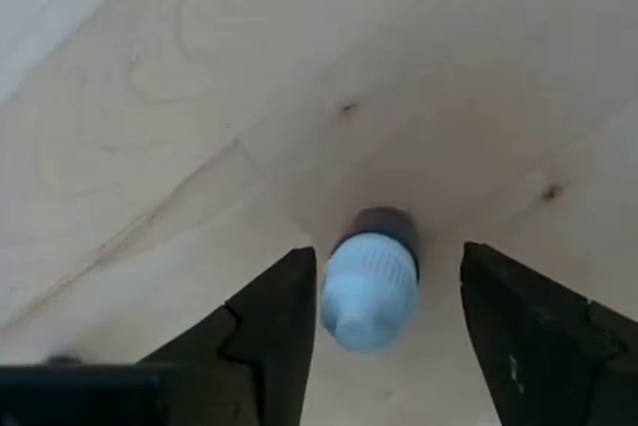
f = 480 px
Seen from the wrist camera, the pale cap at pixel column 369, row 290 is offset from the fingertips by 5 mm left.
The estimated depth of the pale cap at pixel column 369, row 290 from the camera is 86 mm.
